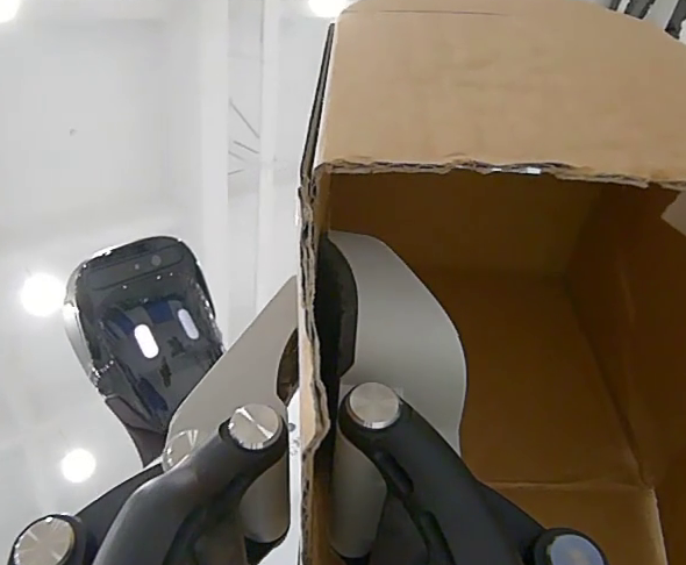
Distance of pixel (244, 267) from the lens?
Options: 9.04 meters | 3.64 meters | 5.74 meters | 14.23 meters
3.64 meters
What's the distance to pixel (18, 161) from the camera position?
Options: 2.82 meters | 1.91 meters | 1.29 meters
2.82 meters
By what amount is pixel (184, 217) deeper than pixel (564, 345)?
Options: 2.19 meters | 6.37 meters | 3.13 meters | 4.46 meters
3.13 meters
